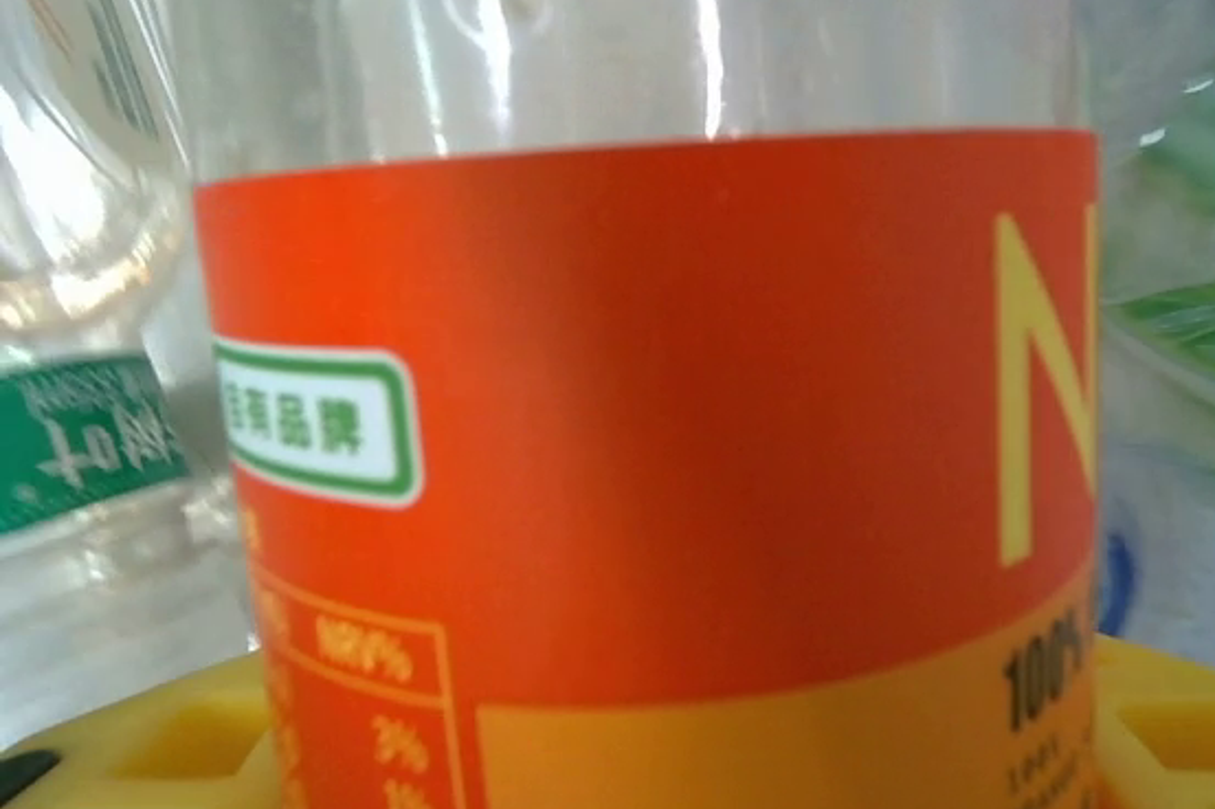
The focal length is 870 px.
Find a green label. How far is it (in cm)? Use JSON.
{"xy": [84, 425], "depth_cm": 13.5}
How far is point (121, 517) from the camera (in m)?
0.142
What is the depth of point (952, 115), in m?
0.138
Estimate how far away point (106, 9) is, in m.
0.147
